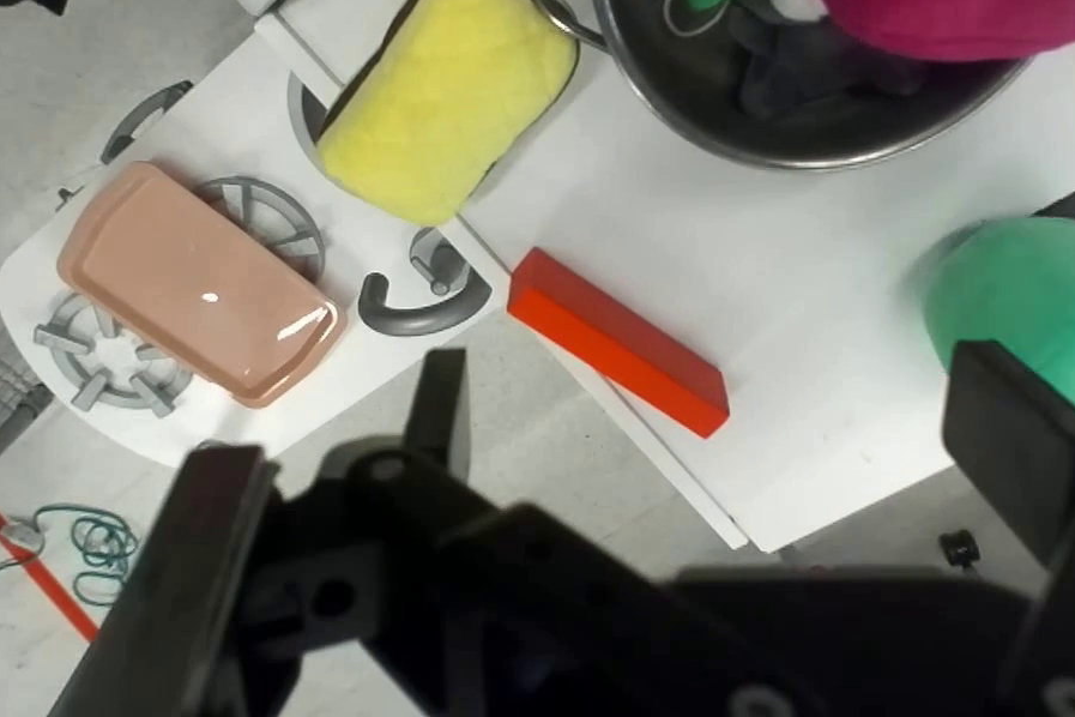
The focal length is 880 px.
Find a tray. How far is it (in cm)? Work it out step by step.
Pixel: (201, 279)
Edges: (87, 205), (306, 374)
Apparent span = √((306 - 87)² + (374 - 205)²) = 277 px
True span ≈ 22.8 cm
Depth = focal length × true span / apparent span = 880 × 22.8 / 277 = 72.4 cm
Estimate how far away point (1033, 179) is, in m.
0.293
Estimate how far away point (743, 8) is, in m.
0.258
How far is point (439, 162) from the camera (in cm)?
25.9
